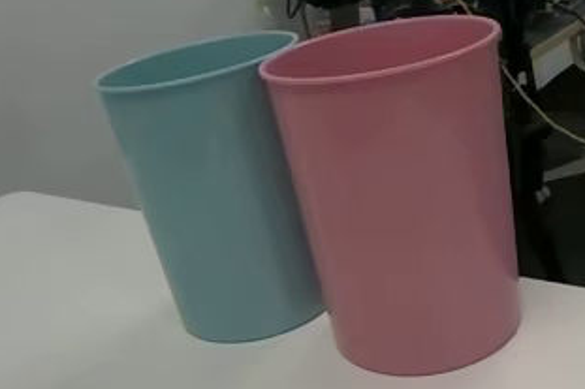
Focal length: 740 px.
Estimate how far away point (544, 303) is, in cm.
58.4
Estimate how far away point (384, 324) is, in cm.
51.4
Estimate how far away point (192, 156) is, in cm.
53.8
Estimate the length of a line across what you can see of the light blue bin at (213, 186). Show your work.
Real size ≈ 26.4 cm
Edges: (194, 44), (232, 342)
Apparent size = sqrt((232 - 194)^2 + (342 - 44)^2) = 300 px
